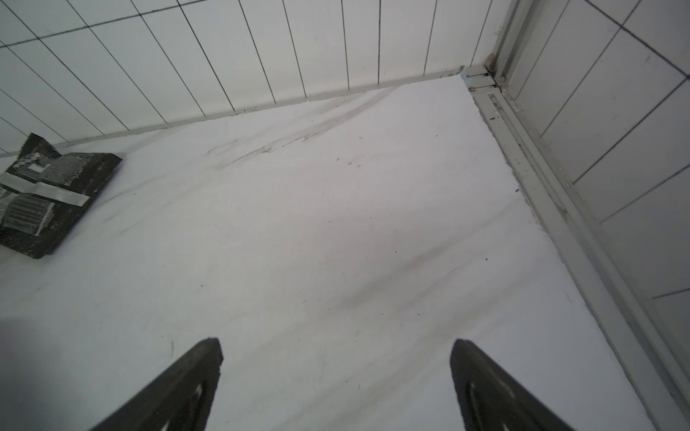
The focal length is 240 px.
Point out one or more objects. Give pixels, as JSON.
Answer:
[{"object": "black-and-silver pouch", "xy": [44, 202]}]

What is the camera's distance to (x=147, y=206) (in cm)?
33.2

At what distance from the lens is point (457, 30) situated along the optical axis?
0.352 meters

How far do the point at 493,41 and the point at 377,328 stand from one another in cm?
42.1

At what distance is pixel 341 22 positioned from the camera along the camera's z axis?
345mm

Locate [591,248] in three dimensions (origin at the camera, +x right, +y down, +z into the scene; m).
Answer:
(0.245, 0.030, 0.230)

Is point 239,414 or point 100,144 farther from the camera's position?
point 100,144

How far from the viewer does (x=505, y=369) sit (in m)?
0.193

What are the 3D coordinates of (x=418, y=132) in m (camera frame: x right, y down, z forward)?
(0.115, -0.106, 0.332)

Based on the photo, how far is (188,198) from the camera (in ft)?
1.079

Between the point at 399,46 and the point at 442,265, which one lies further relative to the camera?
the point at 399,46

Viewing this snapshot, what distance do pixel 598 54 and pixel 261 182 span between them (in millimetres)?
419

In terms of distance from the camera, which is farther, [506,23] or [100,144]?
[100,144]

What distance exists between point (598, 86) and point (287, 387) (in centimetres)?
43.9

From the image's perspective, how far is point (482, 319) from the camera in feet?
0.693

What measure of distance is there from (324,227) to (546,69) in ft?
1.186

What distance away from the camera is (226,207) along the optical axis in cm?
31.3

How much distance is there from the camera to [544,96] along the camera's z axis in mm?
330
